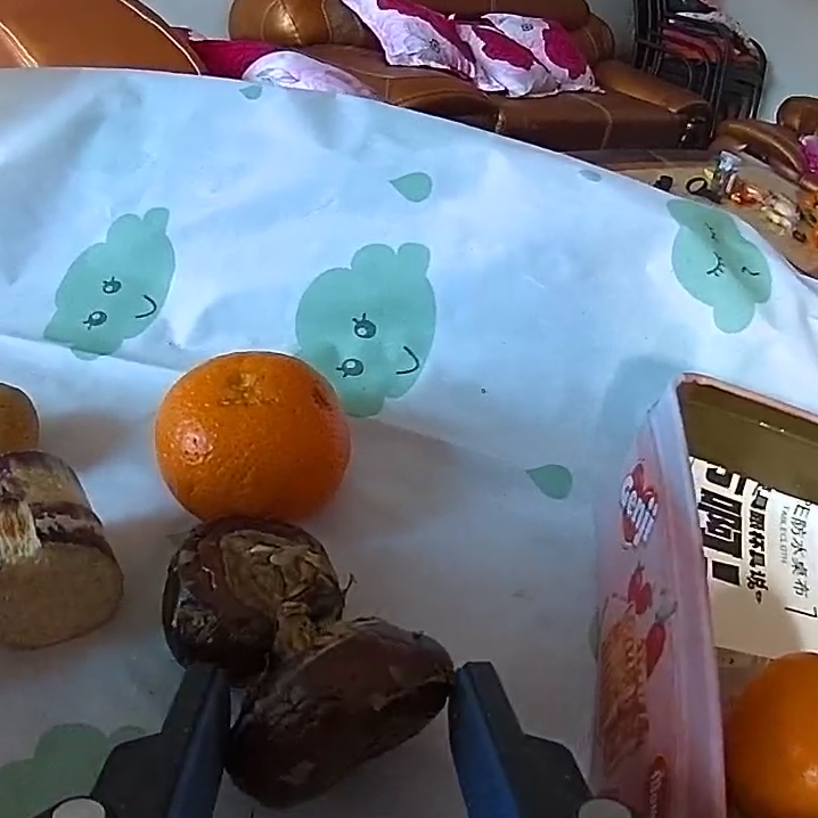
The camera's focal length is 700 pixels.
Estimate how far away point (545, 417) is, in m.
0.21
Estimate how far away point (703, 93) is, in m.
2.86
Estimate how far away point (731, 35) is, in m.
2.69
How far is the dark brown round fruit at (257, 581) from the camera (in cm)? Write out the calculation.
Real size: about 3.7 cm
Opposite edges: (165, 638), (321, 544)
Size in the image = sqrt((321 - 165)^2 + (638 - 544)^2) = 182 px
Distance from the camera = focal length * real size / size in the image = 700 * 3.7 / 182 = 14.2 cm
